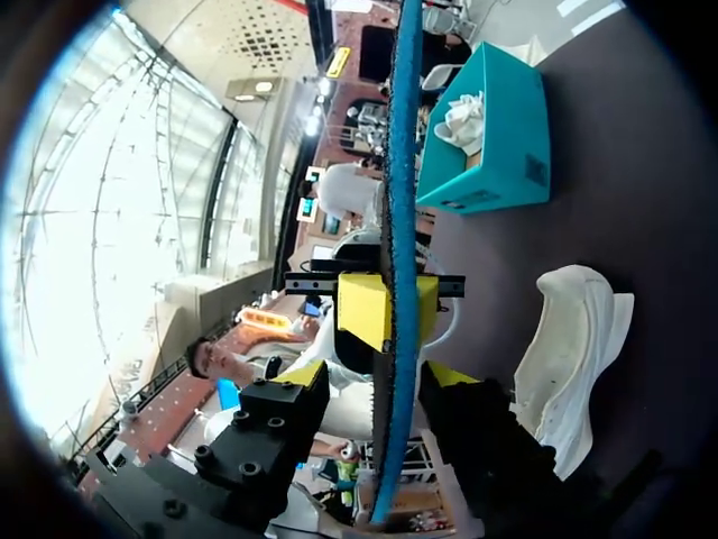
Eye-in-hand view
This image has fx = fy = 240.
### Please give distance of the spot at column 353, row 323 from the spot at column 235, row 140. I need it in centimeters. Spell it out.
Seven hundred three centimetres.

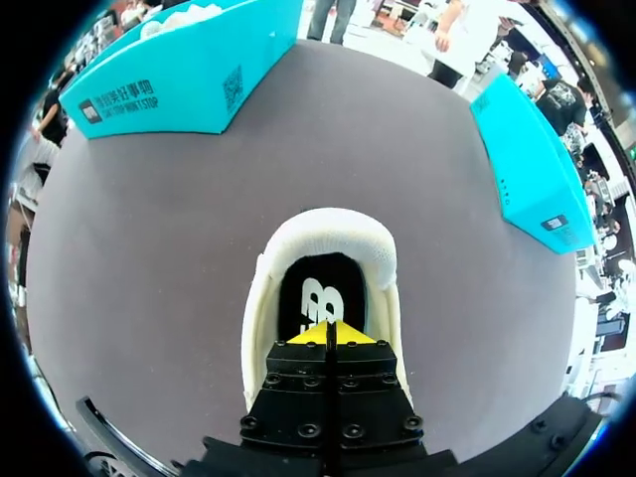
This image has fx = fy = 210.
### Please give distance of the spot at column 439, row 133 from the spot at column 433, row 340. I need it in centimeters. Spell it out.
Twenty-nine centimetres.

